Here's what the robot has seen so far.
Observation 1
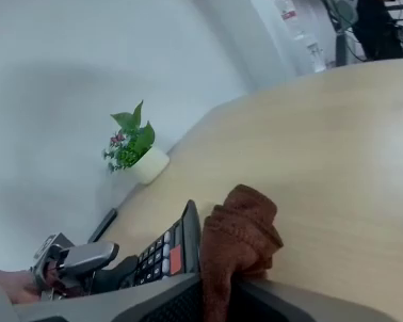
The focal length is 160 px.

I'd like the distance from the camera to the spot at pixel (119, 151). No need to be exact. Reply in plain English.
That's 460mm.
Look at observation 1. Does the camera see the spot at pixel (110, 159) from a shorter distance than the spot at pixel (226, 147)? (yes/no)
No
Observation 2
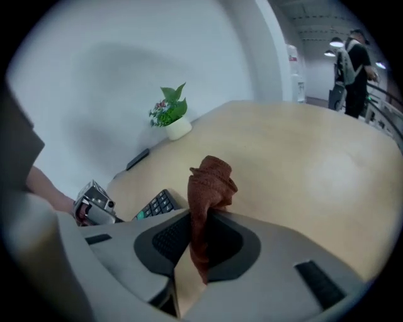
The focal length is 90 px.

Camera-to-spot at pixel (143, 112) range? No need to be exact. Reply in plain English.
About 401mm.
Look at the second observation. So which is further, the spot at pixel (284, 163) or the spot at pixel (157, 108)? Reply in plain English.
The spot at pixel (157, 108).
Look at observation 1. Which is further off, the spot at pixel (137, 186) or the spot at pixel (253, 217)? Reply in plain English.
The spot at pixel (137, 186) is deeper.
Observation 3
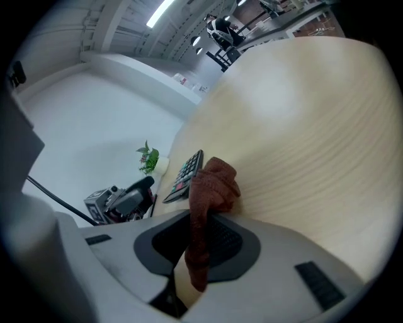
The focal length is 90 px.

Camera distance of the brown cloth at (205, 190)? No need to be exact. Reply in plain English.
I'd say 95mm.
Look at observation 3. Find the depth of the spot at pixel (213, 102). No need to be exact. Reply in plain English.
I'd estimate 399mm.
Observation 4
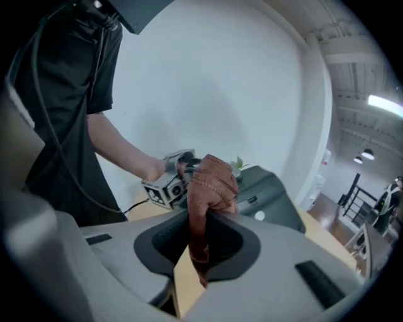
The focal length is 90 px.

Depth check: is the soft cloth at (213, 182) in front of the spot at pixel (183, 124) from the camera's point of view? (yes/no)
Yes
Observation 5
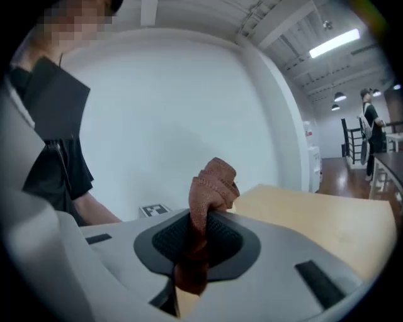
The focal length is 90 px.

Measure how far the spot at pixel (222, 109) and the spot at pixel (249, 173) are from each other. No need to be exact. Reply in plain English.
Around 577mm, point to point.
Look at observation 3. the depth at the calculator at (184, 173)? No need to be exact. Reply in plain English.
252mm from the camera.
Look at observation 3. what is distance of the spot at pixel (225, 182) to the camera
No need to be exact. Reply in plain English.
That's 101mm.
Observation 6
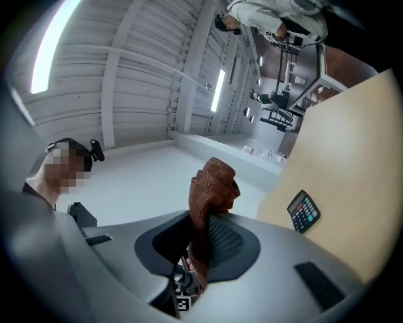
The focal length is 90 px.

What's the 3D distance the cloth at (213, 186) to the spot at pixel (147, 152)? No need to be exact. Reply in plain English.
Around 1660mm, point to point.
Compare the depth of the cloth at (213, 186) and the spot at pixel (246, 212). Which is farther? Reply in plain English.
The spot at pixel (246, 212) is deeper.
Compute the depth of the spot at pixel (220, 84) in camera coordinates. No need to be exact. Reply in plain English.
It's 2127mm away.
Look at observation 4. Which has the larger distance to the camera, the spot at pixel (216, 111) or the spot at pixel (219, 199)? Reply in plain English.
The spot at pixel (216, 111) is farther.
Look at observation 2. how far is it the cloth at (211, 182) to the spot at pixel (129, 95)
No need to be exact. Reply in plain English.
Just about 536mm.
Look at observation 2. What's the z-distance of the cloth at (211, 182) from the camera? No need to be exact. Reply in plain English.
I'd say 100mm.
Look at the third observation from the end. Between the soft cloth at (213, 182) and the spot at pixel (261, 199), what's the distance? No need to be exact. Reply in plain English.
Roughly 72mm in a straight line.
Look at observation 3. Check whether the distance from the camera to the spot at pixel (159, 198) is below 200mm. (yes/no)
No
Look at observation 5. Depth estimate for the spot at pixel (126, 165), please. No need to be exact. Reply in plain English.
Around 449mm.
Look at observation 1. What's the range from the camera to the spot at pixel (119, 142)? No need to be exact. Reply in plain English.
455mm from the camera.
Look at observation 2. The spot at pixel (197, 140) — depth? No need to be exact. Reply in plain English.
Maybe 348mm.
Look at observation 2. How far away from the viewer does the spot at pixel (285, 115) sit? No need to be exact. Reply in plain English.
The camera is 263mm from the spot at pixel (285, 115).
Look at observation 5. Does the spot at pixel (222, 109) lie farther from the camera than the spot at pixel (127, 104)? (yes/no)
Yes
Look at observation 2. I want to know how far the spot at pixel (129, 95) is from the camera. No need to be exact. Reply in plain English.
I'd estimate 332mm.
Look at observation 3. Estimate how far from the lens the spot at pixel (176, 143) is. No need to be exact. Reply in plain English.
It's 686mm away.
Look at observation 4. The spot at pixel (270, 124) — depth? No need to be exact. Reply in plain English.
It's about 642mm away.
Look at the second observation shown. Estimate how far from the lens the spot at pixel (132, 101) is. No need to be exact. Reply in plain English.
I'd say 352mm.
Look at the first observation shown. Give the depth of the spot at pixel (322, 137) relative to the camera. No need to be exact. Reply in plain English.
Somewhere near 203mm.
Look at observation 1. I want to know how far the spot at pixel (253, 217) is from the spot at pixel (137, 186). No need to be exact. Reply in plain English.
Roughly 531mm.
